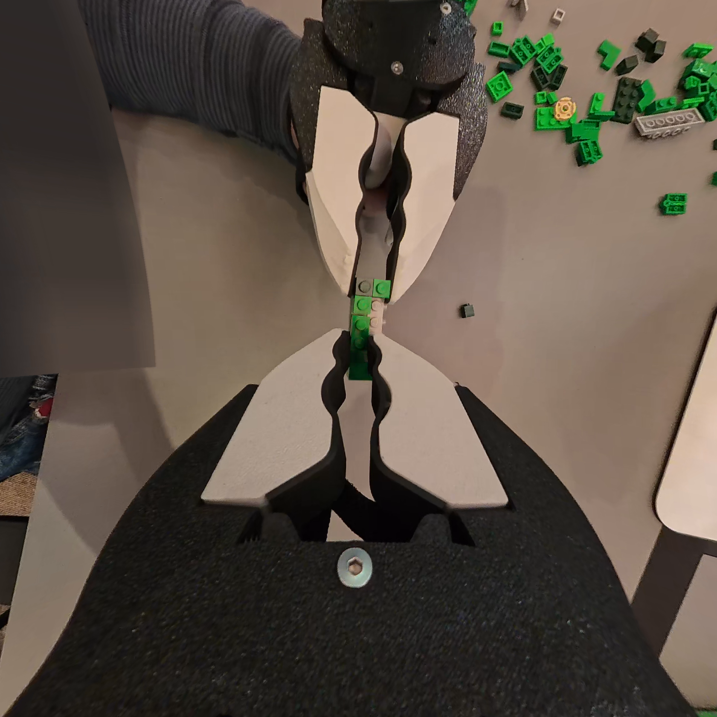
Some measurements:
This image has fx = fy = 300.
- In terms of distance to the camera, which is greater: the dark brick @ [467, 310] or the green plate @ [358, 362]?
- The dark brick
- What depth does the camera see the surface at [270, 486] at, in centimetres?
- 6.5 centimetres
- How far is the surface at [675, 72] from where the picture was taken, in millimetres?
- 247 millimetres
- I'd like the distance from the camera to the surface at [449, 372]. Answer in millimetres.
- 269 millimetres
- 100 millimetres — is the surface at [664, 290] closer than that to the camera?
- No
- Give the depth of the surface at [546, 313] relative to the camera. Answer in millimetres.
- 265 millimetres
